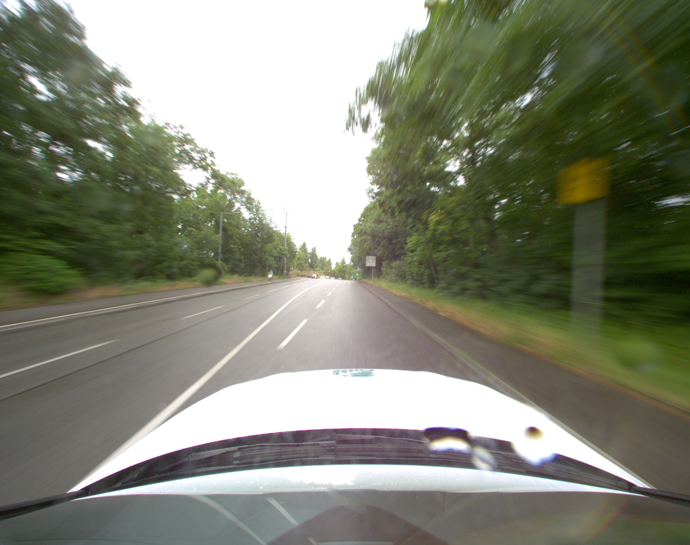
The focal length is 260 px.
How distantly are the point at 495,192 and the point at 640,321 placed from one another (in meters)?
3.72

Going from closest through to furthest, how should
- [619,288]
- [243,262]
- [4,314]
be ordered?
[619,288], [4,314], [243,262]

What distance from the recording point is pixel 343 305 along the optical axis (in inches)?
460

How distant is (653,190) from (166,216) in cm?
2689

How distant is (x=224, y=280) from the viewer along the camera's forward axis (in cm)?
2749

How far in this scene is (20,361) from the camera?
4.53m

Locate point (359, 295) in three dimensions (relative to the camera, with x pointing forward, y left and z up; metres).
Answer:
(17.08, -0.64, -1.60)

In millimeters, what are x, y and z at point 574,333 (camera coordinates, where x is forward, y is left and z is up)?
(4504, -3917, -1069)

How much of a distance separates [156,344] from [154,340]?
438mm

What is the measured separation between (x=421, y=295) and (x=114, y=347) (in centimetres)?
1056

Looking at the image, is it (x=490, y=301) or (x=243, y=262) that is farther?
(x=243, y=262)

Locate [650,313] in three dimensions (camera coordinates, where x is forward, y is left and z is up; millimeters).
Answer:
(5084, -5924, -834)

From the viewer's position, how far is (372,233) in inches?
1111

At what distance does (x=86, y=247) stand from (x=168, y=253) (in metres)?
6.43

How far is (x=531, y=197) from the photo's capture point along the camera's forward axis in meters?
6.94

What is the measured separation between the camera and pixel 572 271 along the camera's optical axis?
5824 mm

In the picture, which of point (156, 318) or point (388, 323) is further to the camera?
point (156, 318)

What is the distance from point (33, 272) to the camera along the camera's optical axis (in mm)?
10421

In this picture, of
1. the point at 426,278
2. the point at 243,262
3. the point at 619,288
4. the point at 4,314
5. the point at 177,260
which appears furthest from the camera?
the point at 243,262

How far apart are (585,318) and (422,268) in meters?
11.7

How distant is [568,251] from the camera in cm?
592

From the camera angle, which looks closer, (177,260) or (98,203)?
(98,203)

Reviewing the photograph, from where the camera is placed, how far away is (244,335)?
6.16 m
